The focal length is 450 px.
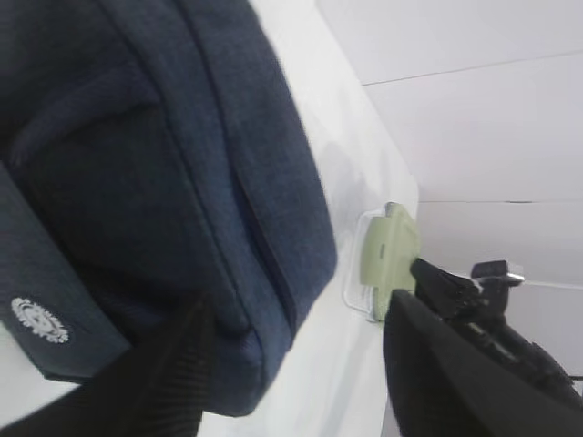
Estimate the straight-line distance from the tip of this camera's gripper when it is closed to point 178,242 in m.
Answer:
0.069

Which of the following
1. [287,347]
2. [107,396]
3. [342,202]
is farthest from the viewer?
[342,202]

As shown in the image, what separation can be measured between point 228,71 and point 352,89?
517 mm

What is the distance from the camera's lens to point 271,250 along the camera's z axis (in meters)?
0.227

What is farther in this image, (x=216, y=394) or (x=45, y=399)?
(x=45, y=399)

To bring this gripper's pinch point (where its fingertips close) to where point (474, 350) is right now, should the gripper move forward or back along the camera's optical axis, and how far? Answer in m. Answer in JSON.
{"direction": "back", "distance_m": 0.033}

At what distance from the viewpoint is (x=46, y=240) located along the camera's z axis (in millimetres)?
187

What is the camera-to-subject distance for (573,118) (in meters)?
0.686

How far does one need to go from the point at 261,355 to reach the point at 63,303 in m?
0.098

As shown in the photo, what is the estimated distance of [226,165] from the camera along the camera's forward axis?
197 millimetres

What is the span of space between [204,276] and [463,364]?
0.113m

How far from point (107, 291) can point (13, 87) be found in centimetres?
9.1

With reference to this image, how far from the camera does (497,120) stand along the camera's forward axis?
72.8 centimetres

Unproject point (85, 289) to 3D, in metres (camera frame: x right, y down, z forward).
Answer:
(-0.090, 0.038, 0.197)

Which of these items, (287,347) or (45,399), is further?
(45,399)

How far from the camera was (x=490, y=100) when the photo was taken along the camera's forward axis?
685 millimetres

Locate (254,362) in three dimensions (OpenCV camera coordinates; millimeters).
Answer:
(-15, 66, 187)

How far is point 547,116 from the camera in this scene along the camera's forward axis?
69.4 centimetres

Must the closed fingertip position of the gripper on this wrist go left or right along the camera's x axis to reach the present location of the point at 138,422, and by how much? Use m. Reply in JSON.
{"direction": "left", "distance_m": 0.025}

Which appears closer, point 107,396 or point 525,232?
point 107,396

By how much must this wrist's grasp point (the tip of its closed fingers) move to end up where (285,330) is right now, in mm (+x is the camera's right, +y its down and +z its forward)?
(-5, 34, 111)

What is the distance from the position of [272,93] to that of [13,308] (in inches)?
6.84

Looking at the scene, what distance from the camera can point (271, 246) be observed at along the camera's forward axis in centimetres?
22.7

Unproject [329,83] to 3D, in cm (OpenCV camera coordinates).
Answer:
(5.2, -16.5, 61.5)

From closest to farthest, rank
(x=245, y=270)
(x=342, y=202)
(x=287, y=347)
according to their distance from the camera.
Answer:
1. (x=245, y=270)
2. (x=287, y=347)
3. (x=342, y=202)

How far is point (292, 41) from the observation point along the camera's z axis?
538mm

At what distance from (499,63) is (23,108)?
608 millimetres
